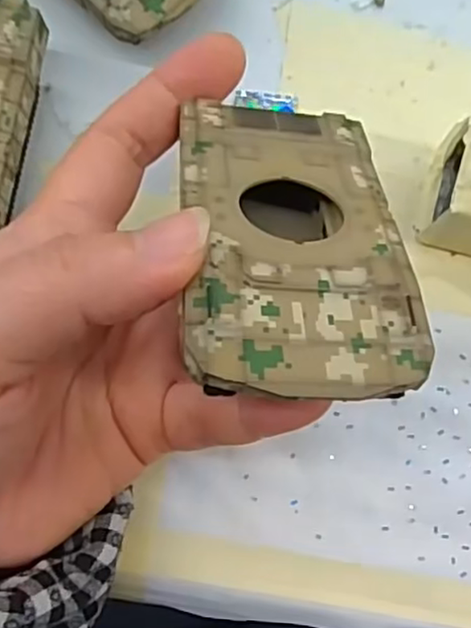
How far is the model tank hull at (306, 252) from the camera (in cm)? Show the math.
Opposite edges: (306, 113), (306, 400)
True size: about 6.7 cm
Size in the image = 400 - 113 = 287 px
Focal length: about 640 px
Distance = focal length * true size / size in the image = 640 * 6.7 / 287 = 14.9 cm
